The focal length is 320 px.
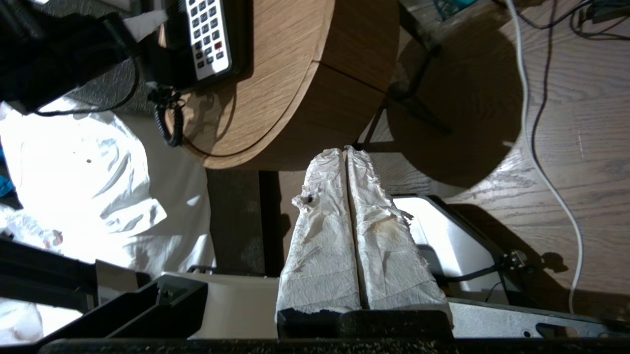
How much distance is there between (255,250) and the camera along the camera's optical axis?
1.08 meters

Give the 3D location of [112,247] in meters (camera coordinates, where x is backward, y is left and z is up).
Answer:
(-0.758, 0.487, -0.171)

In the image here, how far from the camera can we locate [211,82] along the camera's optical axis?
0.43 m

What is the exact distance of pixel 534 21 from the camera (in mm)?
730

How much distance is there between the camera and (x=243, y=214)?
1056 millimetres

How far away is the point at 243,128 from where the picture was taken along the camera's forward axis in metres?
0.42

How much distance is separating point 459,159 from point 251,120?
628 mm

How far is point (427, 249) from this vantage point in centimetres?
61.8

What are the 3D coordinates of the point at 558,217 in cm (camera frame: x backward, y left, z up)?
(-69.9, -54.5, -9.1)

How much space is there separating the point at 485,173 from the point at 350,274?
0.83m

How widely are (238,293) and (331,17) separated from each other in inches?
11.76

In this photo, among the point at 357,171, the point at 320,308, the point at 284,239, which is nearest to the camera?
the point at 320,308

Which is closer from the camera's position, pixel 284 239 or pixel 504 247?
pixel 504 247

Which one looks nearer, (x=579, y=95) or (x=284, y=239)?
(x=579, y=95)

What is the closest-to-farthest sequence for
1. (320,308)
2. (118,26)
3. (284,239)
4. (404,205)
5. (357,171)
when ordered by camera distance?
1. (320,308)
2. (357,171)
3. (118,26)
4. (404,205)
5. (284,239)

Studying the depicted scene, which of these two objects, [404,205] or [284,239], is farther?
[284,239]

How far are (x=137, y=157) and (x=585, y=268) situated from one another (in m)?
1.05

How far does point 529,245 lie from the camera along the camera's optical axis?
2.410ft

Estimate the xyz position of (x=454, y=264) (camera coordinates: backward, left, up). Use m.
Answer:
(-0.583, -0.258, -0.163)

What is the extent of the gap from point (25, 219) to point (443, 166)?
1.24 m

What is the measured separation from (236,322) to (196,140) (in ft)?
0.96

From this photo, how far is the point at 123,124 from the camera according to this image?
29.86 inches

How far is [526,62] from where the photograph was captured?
74.0 centimetres
